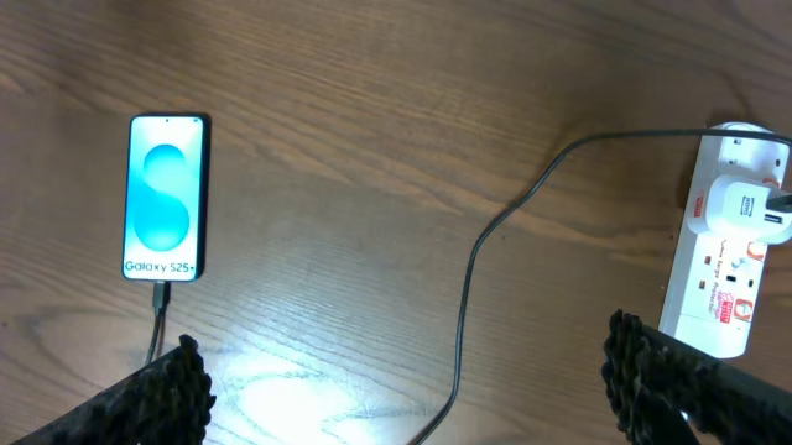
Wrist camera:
- How far must I translate sideways so my jaws align with the phone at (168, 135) (cm)? Tell me briefly.
- Should be 21.4 cm to the left.
- How far left or right of the fingertips is the white adapter at (730, 229) (cm)? Tell me briefly.
- Estimate: 26.7 cm to the right.
- What forward advance puts the fingertips level with the phone (cm)? Tell me briefly.
- The phone: 30.4 cm.
